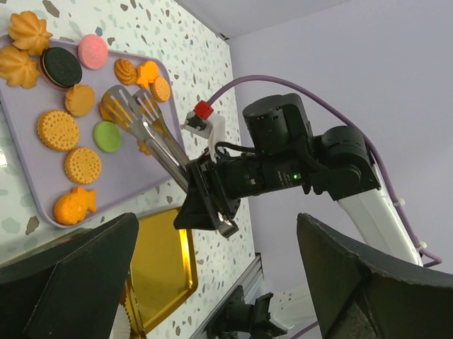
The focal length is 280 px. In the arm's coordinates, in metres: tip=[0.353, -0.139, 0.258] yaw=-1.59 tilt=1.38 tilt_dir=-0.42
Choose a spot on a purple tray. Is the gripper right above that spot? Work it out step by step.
Purple tray: pixel (131, 173)
Spot straight below the gripper: left of the picture
Offset right in the picture ≈ 0.179 m
Offset up in the picture ≈ 0.102 m
Picture right, in the arm's axes = (cos(yaw), sin(yaw)) = (cos(-1.59), sin(-1.59)) = (-0.019, -1.000)
Picture up, in the arm's axes = (-sin(yaw), cos(yaw)) = (1.000, -0.019)
Move = offset right · picture right + offset up · picture up = 0.179 · (-0.019, -1.000) + 0.102 · (1.000, -0.019) = (0.099, -0.181) m
Target = tip + move = (0.353, -0.139) + (0.099, -0.181) = (0.452, -0.320) m
Distance to move = √(0.099² + (-0.181)²) = 0.206 m
Lined up (within 0.02 m)? 0.206 ≥ 0.02, so no
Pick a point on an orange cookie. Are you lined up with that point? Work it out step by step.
Orange cookie: pixel (59, 133)
Spot straight below the gripper: left of the picture
Offset right in the picture ≈ 0.049 m
Offset up in the picture ≈ 0.114 m
Picture right, in the arm's axes = (cos(yaw), sin(yaw)) = (cos(-1.59), sin(-1.59)) = (-0.019, -1.000)
Picture up, in the arm's axes = (-sin(yaw), cos(yaw)) = (1.000, -0.019)
Move = offset right · picture right + offset up · picture up = 0.049 · (-0.019, -1.000) + 0.114 · (1.000, -0.019) = (0.113, -0.051) m
Target = tip + move = (0.353, -0.139) + (0.113, -0.051) = (0.466, -0.190) m
Distance to move = √(0.113² + (-0.051)²) = 0.124 m
Lined up (within 0.02 m)? 0.124 ≥ 0.02, so no
